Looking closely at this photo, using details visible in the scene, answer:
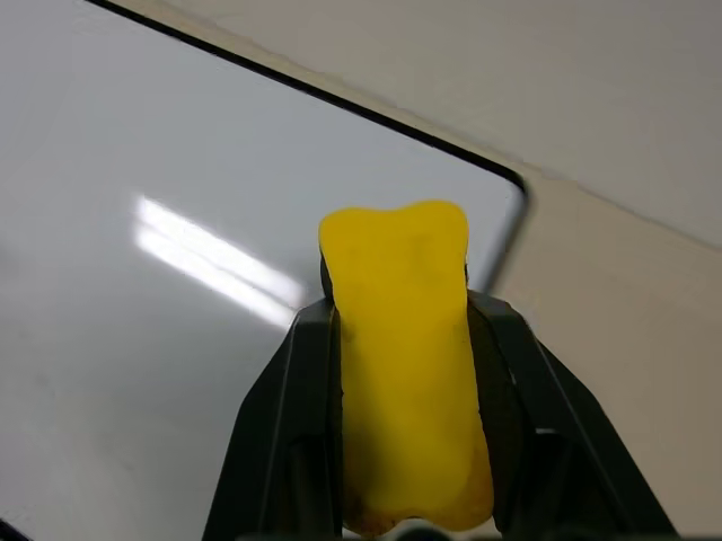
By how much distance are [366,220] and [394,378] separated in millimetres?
37

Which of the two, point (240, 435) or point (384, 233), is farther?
point (384, 233)

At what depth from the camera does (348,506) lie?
0.259 ft

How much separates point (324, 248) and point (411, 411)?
0.04m

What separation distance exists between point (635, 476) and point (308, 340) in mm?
52

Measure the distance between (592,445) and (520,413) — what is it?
1.0 cm

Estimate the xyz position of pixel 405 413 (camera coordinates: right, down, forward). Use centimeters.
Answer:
(0.9, 2.7, 8.3)

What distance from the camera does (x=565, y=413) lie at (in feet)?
0.21

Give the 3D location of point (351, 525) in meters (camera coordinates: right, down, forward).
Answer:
(-0.001, 0.045, 0.078)

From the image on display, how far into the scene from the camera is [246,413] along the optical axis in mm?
66

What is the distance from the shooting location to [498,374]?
7.4 centimetres

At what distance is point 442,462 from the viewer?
0.259ft

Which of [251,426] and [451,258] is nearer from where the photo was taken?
[251,426]

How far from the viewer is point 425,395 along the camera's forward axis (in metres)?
0.08

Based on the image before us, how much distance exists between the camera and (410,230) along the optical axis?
100 millimetres

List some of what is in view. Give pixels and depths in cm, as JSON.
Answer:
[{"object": "eraser", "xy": [401, 361], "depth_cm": 8.7}]

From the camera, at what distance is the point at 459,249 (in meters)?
0.10
